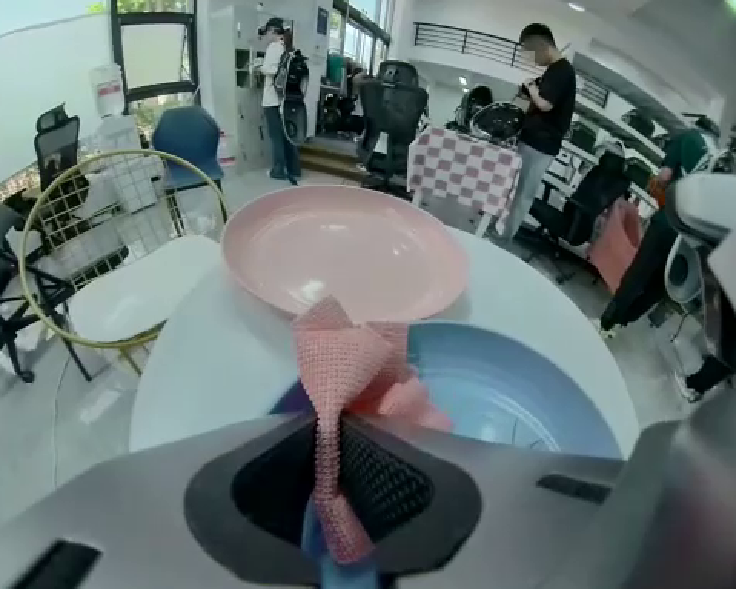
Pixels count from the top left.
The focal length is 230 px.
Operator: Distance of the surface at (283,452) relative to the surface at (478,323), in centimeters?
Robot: about 21.0 centimeters
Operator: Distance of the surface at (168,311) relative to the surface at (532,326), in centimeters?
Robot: about 61.1 centimeters
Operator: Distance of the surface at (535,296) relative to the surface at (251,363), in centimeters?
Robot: about 33.3 centimeters
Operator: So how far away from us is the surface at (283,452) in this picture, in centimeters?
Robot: about 6.8 centimeters
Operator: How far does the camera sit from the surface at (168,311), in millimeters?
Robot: about 375 millimeters
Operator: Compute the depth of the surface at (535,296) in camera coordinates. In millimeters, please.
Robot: about 281 millimeters
